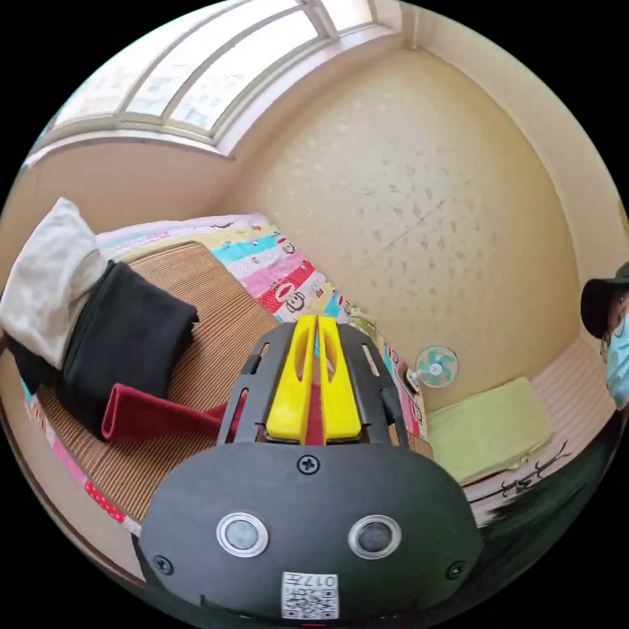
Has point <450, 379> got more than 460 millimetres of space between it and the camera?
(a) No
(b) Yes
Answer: b
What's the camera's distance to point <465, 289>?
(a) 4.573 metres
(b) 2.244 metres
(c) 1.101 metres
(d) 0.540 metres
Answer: c
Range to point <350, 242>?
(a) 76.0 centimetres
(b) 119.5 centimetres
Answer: b
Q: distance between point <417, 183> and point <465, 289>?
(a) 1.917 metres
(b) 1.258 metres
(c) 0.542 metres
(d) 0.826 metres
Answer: d
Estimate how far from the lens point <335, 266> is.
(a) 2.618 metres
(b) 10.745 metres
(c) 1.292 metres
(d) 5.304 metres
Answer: c
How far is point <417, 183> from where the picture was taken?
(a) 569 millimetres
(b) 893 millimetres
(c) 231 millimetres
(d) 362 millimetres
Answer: b
